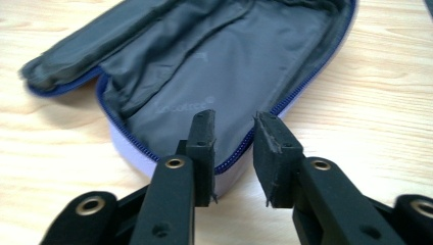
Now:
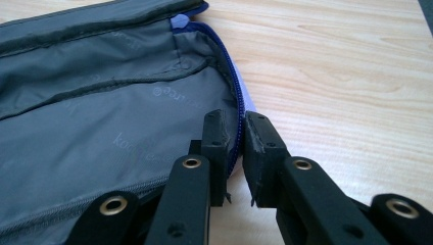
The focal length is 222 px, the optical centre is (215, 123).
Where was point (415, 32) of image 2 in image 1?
[418, 22]
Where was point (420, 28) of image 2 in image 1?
[423, 18]
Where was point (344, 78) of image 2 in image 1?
[354, 66]
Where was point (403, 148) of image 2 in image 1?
[413, 127]
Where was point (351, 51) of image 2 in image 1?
[359, 42]
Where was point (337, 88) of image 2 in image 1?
[348, 75]
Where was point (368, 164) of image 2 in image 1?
[381, 142]
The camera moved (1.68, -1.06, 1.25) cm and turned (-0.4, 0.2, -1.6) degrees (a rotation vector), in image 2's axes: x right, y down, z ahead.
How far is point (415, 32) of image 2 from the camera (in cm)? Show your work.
In image 1: (418, 22)
Lens distortion: small
Without the rotation = (418, 22) rotated by (0.4, -0.2, 1.6) degrees = (420, 26)
Disparity in y = 26 - 32 = -6 px, too small to triangulate
Depth ≈ 20.7 cm
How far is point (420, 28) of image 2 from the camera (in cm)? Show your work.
In image 1: (423, 18)
Lens distortion: small
Without the rotation = (423, 18) rotated by (0.4, -0.2, 1.6) degrees = (425, 22)
Disparity in y = 22 - 28 = -6 px, too small to triangulate
Depth ≈ 21.0 cm
